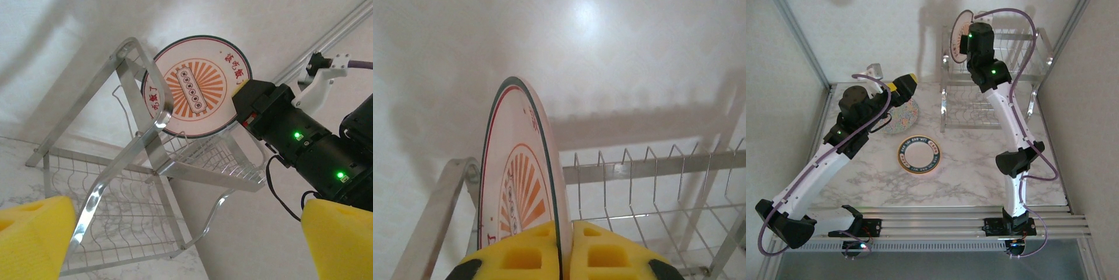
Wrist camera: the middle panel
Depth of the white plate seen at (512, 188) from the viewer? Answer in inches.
6.8 inches
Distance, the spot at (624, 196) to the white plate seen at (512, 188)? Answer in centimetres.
31.9 centimetres
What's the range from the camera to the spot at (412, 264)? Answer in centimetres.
15.4 centimetres
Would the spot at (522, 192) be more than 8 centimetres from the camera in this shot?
yes
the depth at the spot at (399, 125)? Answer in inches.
12.6 inches
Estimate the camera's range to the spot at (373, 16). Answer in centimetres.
24.8 centimetres
